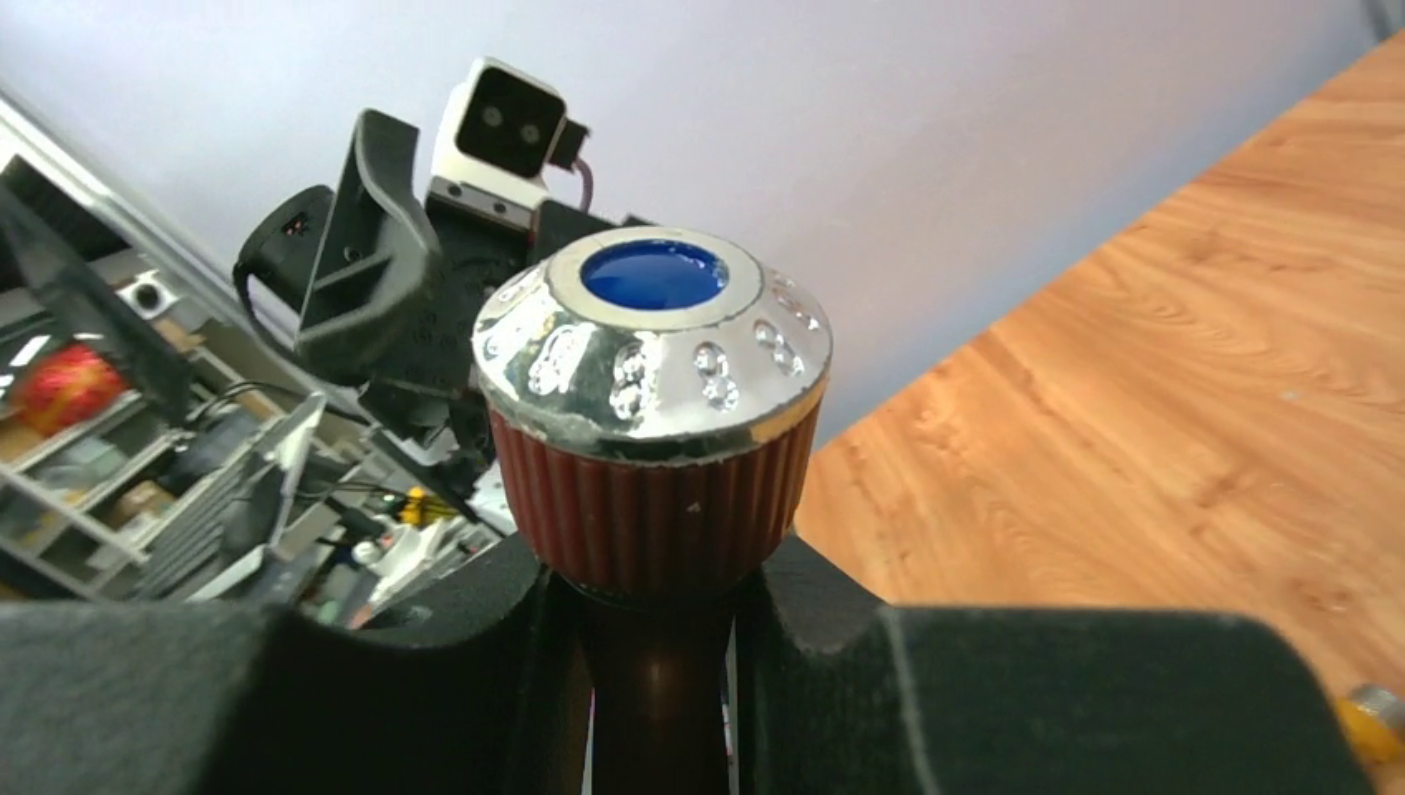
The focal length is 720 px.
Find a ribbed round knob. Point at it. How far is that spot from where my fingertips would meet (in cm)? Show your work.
Where the fingertips would meet: at (667, 487), depth ≈ 14.9 cm
Ribbed round knob: at (656, 346), depth ≈ 7.0 cm
Forward = object depth − fingertip depth = 7.0 − 14.9 = -7.9 cm
Right of the fingertips ≈ 0.2 cm
Down from the fingertips ≈ -2.4 cm
Distance = √(forward² + right² + down²) = √((-7.9)² + 0.2² + (-2.4)²) = 8.3 cm
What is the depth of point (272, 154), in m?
0.68
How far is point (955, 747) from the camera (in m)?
0.03
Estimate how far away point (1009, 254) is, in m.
0.73
